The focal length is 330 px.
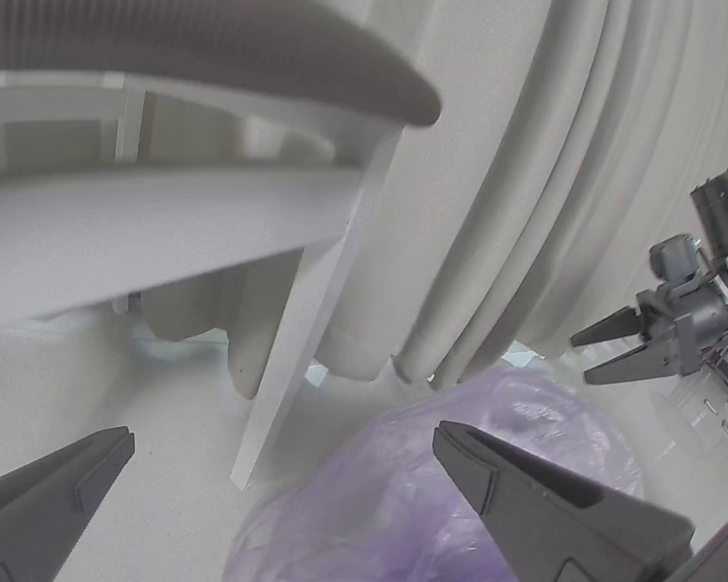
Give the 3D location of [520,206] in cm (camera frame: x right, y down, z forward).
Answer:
(22.7, -11.5, 45.8)

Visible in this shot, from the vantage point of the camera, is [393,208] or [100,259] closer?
[100,259]

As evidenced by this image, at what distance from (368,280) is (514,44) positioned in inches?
14.54

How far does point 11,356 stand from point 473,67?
2.499ft

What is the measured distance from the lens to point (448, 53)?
0.35 metres

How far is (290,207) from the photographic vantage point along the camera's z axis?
0.460 feet

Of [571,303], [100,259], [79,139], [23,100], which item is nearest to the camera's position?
[100,259]

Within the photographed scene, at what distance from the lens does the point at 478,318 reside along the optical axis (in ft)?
1.84

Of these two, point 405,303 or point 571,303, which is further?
point 571,303

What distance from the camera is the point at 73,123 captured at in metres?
0.28

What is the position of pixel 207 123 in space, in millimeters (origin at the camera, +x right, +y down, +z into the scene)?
(-165, -187, 307)

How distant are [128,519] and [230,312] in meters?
0.33

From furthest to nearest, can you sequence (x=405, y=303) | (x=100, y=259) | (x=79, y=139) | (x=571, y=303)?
(x=571, y=303)
(x=405, y=303)
(x=79, y=139)
(x=100, y=259)

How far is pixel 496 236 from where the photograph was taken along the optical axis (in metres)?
0.49

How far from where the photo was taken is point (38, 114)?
0.712ft

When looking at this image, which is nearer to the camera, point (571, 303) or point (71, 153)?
point (71, 153)

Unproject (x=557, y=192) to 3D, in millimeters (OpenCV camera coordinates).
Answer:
(281, -133, 444)

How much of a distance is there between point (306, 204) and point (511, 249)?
433mm

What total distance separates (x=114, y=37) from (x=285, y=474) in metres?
0.47

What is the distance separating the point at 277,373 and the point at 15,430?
0.38 meters

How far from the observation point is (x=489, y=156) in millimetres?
397

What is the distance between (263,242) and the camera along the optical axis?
14.0cm

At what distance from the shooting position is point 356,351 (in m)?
0.56
